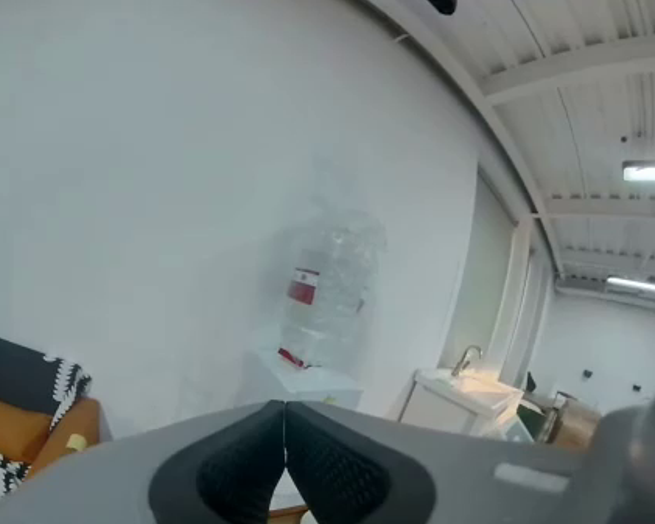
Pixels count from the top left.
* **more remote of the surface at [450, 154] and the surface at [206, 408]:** The surface at [450, 154].
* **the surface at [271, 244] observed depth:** 0.83 m.
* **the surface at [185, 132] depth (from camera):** 0.66 m.
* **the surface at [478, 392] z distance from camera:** 1.45 m.
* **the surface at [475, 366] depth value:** 2.28 m.
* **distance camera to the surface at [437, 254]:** 1.41 m.
